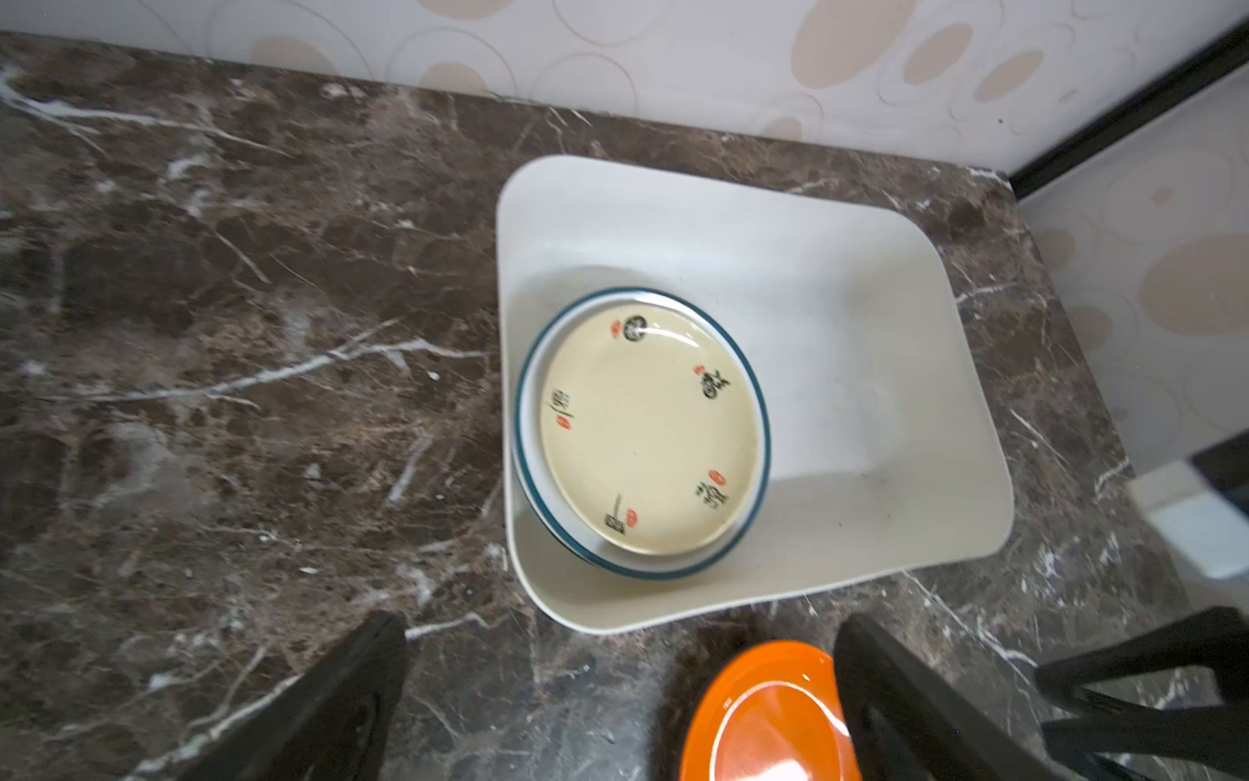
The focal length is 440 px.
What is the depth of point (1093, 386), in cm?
53.0
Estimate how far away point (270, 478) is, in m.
0.24
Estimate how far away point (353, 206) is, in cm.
29.9
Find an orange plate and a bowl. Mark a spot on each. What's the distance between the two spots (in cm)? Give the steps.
Orange plate: at (769, 730), depth ≈ 29.3 cm
Bowl: at (644, 443), depth ≈ 28.7 cm
Offset across the image ≈ 19.9 cm
Depth offset = 29.3 - 28.7 = 0.6 cm
Distance = √(offset across the image² + depth offset²) = √(19.9² + 0.6²) = 19.9 cm
